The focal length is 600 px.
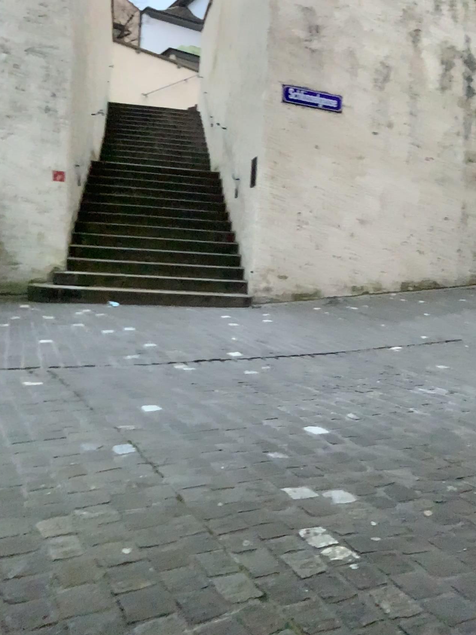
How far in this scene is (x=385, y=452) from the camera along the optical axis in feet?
7.67

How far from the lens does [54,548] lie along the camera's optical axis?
58.8 inches

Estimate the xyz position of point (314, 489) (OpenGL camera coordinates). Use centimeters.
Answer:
(25, -56, -195)

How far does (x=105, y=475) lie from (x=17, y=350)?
8.39 ft

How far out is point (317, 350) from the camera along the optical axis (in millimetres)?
4555

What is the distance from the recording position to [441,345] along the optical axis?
16.1ft

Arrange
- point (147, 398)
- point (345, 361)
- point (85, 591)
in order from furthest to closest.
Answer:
point (345, 361) > point (147, 398) > point (85, 591)

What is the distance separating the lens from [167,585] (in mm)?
1363

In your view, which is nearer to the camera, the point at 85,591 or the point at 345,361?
the point at 85,591

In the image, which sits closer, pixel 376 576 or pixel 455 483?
pixel 376 576

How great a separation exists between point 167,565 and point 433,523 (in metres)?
0.80

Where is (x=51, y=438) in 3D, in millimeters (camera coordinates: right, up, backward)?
(-714, -464, -2324)

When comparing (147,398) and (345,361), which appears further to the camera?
(345,361)

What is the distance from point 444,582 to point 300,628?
42cm

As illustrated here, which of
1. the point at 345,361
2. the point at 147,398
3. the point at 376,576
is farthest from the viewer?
the point at 345,361

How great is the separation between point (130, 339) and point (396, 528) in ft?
11.3

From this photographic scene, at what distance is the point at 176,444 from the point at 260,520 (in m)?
0.69

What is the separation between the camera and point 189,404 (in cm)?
293

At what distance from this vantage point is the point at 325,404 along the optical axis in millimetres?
3024

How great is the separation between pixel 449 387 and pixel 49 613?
279 centimetres

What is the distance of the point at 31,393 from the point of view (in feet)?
10.0

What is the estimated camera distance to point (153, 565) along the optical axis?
1.44 metres

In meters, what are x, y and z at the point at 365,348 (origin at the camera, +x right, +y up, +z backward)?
(1.00, -0.24, -4.73)
